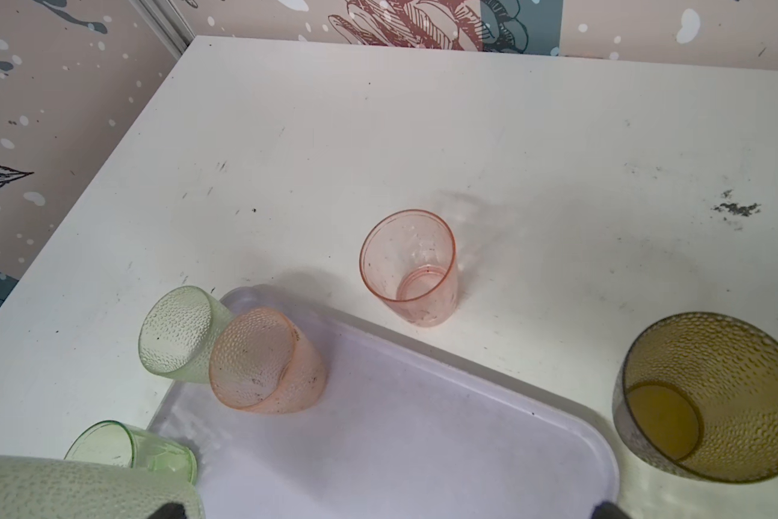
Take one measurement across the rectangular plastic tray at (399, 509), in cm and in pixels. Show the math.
Actual size ~ 33.6 cm
Opposite edges: (200, 472), (617, 472)
Size in pixels = 617 - 200 = 417 px
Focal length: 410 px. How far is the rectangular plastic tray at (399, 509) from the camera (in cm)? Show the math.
Depth = focal length * actual size / size in pixels = 410 * 33.6 / 417 = 33.0 cm
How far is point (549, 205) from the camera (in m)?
0.367
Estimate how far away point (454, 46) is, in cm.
49.9
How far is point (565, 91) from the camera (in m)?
0.410
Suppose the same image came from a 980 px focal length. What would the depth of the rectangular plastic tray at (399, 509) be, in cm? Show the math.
Depth = focal length * actual size / size in pixels = 980 * 33.6 / 417 = 79.0 cm
